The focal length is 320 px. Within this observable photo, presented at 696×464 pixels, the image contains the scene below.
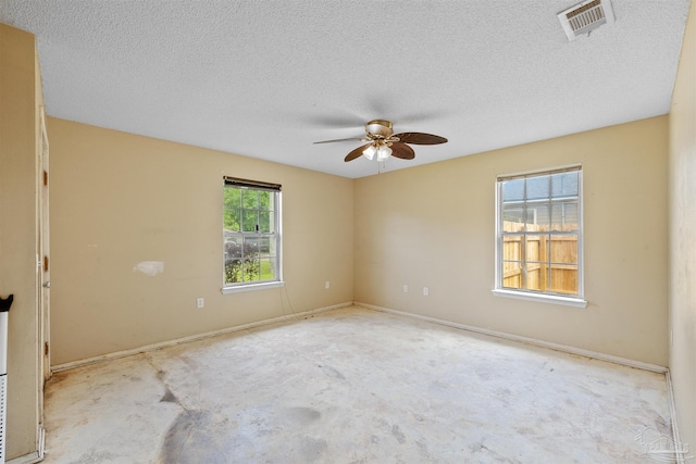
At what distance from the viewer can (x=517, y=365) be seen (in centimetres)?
300

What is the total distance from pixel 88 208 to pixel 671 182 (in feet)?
16.7

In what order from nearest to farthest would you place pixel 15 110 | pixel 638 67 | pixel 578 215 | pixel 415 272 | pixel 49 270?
pixel 15 110, pixel 638 67, pixel 49 270, pixel 578 215, pixel 415 272

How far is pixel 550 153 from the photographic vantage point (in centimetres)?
349

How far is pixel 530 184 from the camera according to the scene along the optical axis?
373 centimetres

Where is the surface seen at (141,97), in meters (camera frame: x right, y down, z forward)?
(-1.64, -1.07, 2.50)

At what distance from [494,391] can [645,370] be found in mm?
1592

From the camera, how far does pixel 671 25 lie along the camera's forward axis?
5.45 feet

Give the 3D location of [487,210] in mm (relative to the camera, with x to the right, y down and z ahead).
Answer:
(1778, -277, 4012)

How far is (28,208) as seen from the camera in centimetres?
174

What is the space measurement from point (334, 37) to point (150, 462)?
2.56m

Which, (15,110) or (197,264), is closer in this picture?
(15,110)

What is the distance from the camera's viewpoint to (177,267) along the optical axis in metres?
3.65

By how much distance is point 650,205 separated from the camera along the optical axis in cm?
289

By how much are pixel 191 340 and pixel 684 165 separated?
449 cm

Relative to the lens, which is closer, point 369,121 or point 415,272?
point 369,121

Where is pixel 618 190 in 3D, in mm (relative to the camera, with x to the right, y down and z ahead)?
(2629, -402, 3066)

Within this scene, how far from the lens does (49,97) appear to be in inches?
97.7

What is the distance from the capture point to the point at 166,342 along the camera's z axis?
11.6 feet

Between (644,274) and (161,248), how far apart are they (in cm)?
488

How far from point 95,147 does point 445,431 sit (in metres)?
3.89

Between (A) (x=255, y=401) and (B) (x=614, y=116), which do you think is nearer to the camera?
(A) (x=255, y=401)

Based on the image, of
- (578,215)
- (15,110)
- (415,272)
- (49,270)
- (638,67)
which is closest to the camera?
(15,110)
